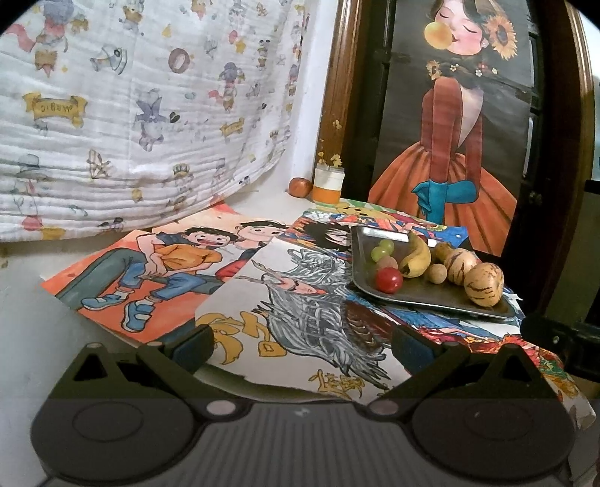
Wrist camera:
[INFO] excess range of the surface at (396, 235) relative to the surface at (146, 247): 224 mm
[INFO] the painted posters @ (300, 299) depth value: 238 mm
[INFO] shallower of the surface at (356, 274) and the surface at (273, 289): The surface at (273, 289)
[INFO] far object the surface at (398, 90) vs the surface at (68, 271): The surface at (398, 90)
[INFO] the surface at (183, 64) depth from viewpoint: 260 mm
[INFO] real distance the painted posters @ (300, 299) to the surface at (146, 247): 191 mm
